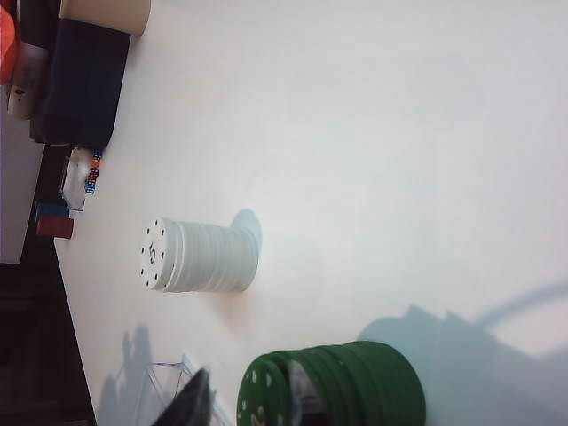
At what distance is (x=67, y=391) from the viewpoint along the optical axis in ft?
9.628

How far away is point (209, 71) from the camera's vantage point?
33.1 cm

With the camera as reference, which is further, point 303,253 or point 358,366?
point 303,253

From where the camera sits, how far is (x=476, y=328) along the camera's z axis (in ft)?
0.416

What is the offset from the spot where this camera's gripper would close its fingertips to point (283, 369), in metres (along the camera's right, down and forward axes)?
(0.007, 0.009, 0.023)

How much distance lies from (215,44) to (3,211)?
86.08 inches

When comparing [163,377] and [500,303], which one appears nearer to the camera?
[500,303]

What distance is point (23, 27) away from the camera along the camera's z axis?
538 mm

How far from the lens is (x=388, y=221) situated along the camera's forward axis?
0.160 meters

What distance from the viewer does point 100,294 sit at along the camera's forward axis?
1.666 ft

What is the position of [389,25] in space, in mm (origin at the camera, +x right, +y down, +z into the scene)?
(43, -81, 175)

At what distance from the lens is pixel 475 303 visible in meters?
0.128

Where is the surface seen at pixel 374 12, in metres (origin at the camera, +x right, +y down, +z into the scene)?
(0.039, -0.090, 0.183)

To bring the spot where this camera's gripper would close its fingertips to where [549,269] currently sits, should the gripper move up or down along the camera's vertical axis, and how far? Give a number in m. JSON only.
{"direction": "up", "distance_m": 0.021}

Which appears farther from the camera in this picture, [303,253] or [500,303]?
[303,253]

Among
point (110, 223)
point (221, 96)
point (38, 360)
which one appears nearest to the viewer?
point (221, 96)

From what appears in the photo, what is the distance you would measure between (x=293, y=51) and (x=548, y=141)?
15.5cm

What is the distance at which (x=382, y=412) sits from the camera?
120 millimetres

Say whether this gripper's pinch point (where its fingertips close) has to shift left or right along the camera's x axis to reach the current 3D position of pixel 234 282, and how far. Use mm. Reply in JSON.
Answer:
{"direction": "left", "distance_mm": 22}

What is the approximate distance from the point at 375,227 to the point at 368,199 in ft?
0.043

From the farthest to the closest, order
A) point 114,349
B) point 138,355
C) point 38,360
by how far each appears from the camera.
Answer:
point 38,360 → point 114,349 → point 138,355

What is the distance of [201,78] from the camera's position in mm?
343

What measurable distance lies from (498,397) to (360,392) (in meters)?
0.040

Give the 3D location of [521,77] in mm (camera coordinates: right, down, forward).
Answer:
(72, -42, 126)

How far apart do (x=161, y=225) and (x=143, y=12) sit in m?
0.413

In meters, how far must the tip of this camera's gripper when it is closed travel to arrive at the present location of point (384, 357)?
0.060

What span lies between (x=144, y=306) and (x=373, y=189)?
0.283 metres
